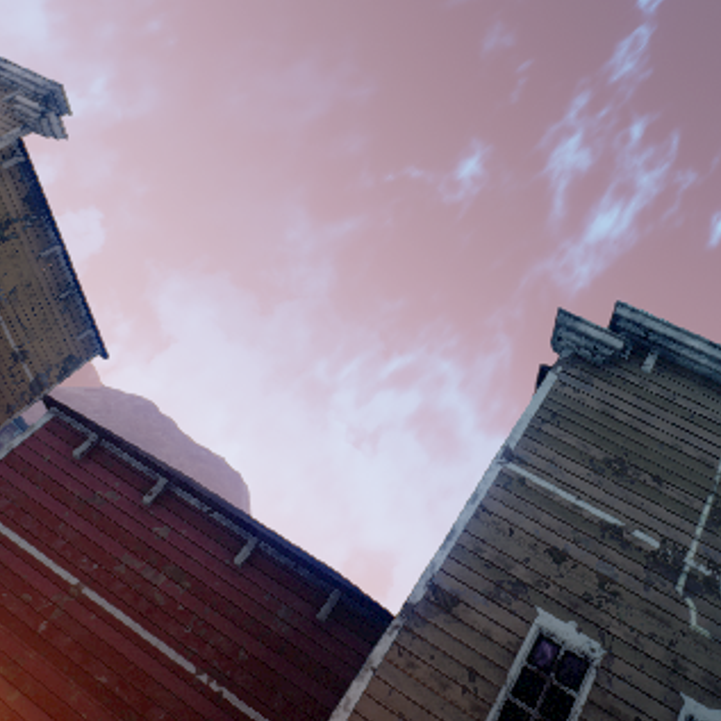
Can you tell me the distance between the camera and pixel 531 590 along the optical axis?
10.1 m

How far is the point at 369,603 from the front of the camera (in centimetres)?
1292

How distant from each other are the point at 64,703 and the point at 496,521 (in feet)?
22.9

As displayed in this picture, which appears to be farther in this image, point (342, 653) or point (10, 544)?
point (10, 544)

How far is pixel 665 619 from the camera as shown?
9719mm

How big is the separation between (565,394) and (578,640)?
3864 mm

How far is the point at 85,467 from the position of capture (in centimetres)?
1515

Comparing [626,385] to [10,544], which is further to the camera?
[10,544]

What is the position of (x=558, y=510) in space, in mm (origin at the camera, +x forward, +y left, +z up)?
(10758, -2988, -2156)

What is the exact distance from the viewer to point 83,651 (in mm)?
13126

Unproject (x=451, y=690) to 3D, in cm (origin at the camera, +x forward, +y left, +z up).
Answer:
(946, -123, -390)

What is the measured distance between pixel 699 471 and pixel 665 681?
3.15 m

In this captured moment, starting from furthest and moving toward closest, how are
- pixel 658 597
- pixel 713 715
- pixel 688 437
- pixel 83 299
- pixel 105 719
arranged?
pixel 83 299
pixel 105 719
pixel 688 437
pixel 658 597
pixel 713 715

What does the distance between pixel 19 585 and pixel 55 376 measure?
1113cm

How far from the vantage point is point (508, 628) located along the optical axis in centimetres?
982

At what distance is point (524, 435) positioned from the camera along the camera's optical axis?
11587 mm

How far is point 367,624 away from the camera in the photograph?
13.0 metres

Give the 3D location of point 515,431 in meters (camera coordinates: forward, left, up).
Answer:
(11.61, -2.55, -1.08)

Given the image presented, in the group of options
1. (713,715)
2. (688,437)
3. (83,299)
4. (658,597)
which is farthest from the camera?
(83,299)

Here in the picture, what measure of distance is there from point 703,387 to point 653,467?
1.98 metres

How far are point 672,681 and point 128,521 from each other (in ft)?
31.0

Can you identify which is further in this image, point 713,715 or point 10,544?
point 10,544

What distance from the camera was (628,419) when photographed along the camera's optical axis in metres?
11.6
